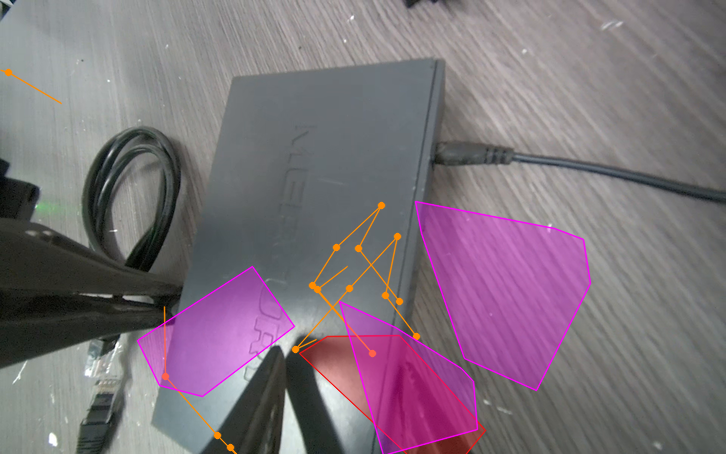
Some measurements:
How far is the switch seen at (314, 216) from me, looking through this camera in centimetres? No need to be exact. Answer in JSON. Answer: {"estimate_cm": 10}
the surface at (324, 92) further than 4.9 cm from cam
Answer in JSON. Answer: {"estimate": true}
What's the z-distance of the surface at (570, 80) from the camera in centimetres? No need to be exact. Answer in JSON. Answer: {"estimate_cm": 10}
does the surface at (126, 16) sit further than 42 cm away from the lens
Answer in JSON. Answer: {"estimate": false}
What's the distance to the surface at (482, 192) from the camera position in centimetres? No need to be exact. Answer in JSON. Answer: {"estimate_cm": 10}
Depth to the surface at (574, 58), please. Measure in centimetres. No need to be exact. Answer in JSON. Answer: {"estimate_cm": 10}
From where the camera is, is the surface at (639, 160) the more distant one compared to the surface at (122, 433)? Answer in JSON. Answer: {"estimate": false}
